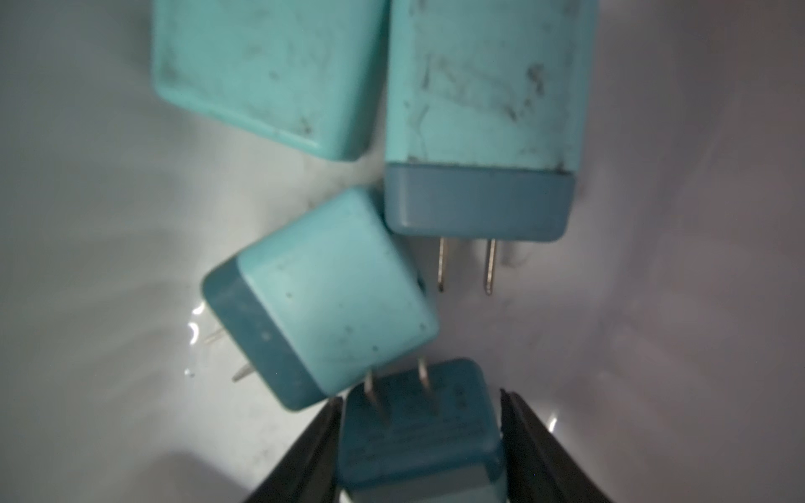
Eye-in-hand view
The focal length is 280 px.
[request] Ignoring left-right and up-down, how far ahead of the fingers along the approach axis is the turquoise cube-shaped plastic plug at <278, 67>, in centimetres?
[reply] 0.5
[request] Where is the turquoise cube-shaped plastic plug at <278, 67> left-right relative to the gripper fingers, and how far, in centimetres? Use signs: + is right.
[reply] -3.2
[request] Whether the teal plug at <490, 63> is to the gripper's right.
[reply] yes
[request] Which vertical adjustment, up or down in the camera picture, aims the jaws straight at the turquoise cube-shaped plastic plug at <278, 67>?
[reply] up
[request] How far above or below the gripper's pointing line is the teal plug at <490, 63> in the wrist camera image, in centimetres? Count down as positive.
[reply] -9.4
